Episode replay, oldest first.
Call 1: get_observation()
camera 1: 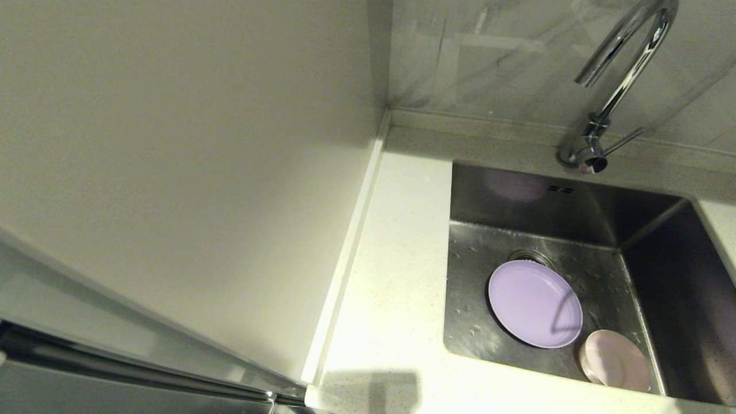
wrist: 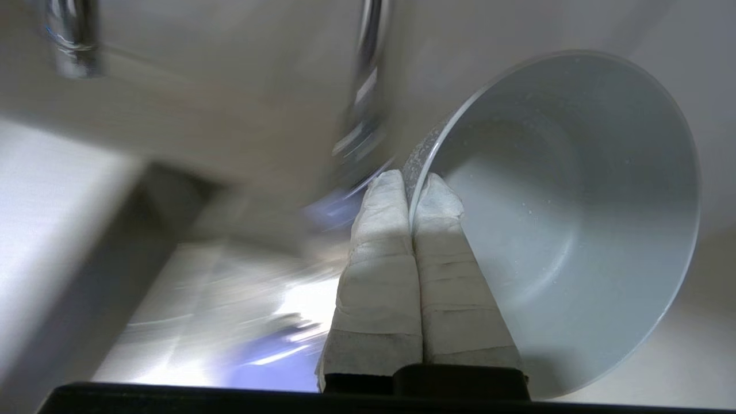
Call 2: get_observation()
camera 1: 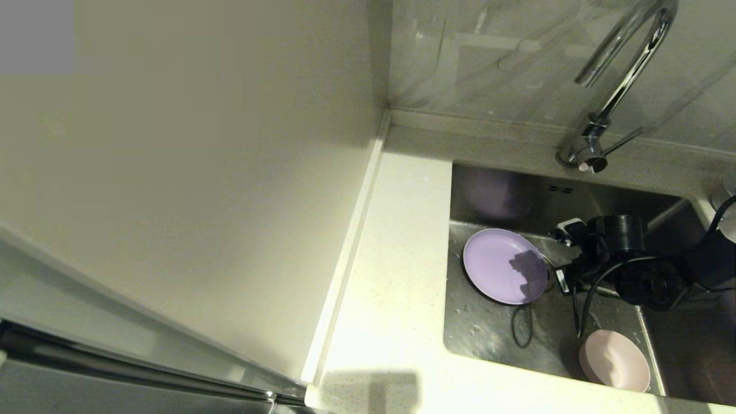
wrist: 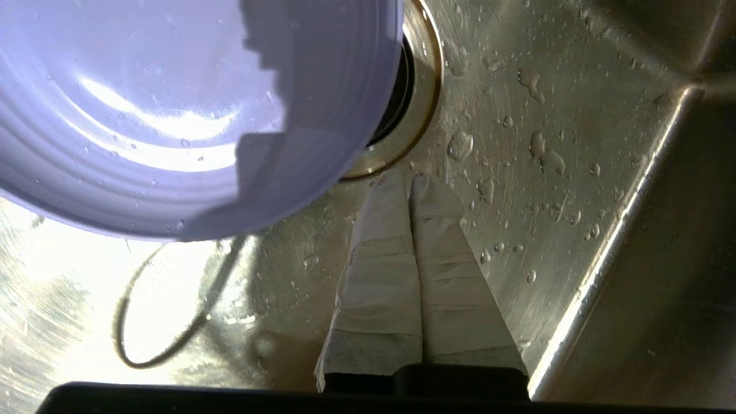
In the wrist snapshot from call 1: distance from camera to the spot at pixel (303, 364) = 0.547 m
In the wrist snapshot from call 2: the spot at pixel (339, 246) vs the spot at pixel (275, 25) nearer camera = the spot at pixel (275, 25)
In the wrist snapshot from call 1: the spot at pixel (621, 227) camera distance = 0.177 m
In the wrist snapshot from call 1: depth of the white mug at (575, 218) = 0.190 m
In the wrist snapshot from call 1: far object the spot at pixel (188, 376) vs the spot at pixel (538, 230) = the spot at pixel (188, 376)
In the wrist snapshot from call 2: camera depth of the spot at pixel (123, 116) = 0.186 m
